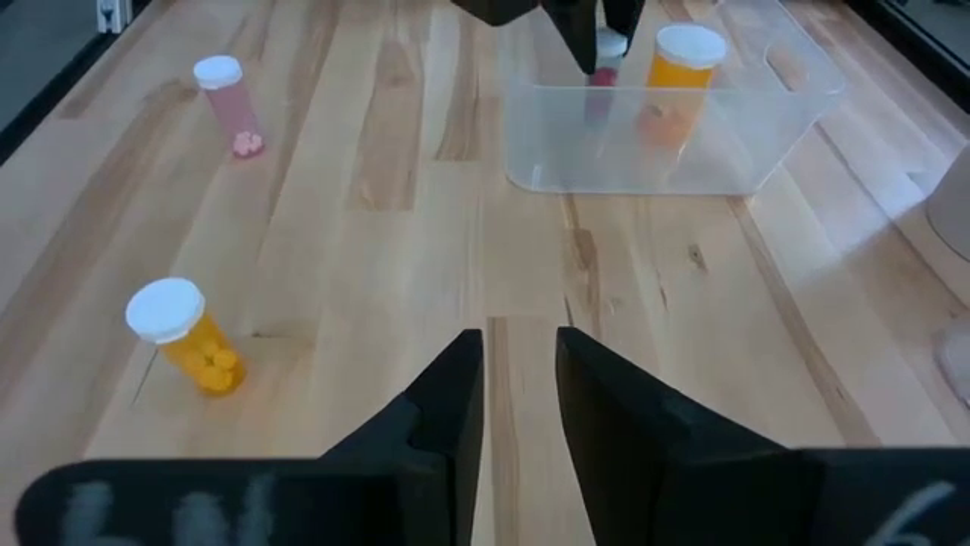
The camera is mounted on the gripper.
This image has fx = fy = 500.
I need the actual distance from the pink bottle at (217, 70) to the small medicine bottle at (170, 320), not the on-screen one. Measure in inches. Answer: 7.2in
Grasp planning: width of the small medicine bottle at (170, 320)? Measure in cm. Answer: 2.3cm
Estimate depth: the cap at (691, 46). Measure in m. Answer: 0.311m
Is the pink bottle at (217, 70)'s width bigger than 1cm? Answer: Yes
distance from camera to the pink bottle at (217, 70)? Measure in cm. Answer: 29.5cm
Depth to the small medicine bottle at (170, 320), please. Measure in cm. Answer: 18.4cm
